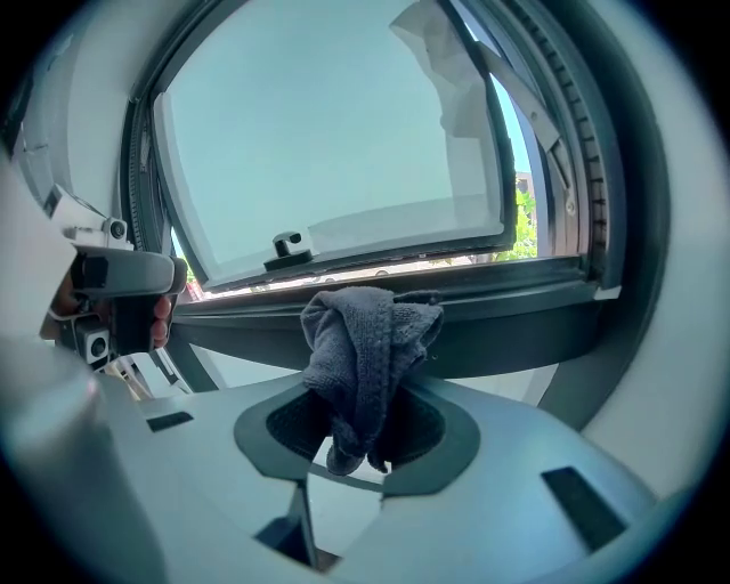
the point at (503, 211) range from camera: 189 mm
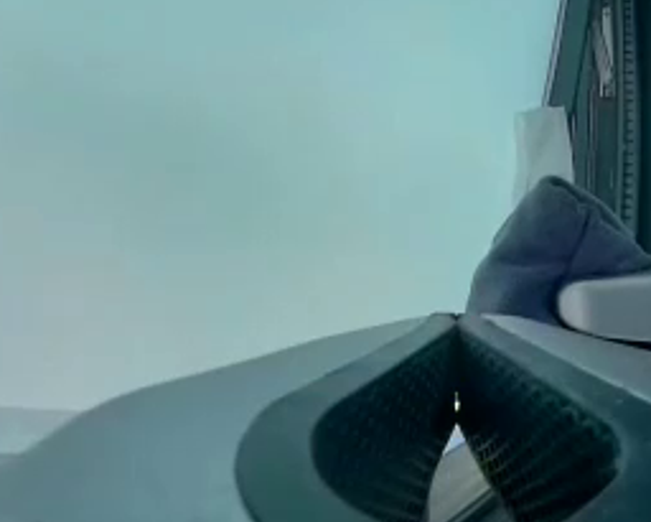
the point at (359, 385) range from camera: 83 mm
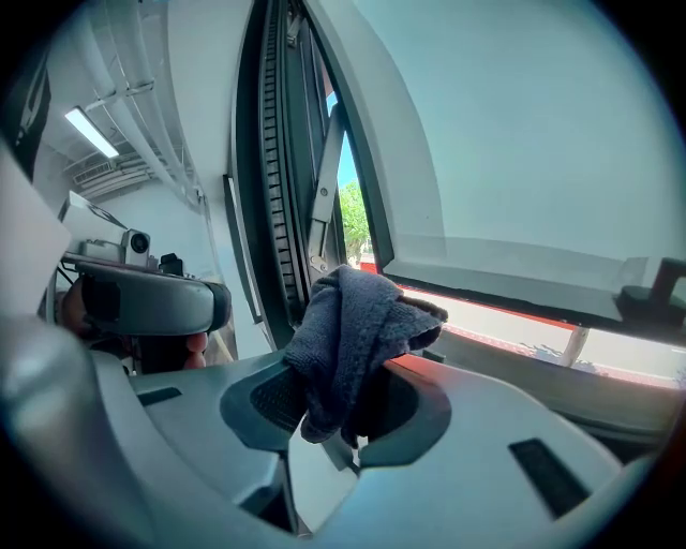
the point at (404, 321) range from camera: 64 mm
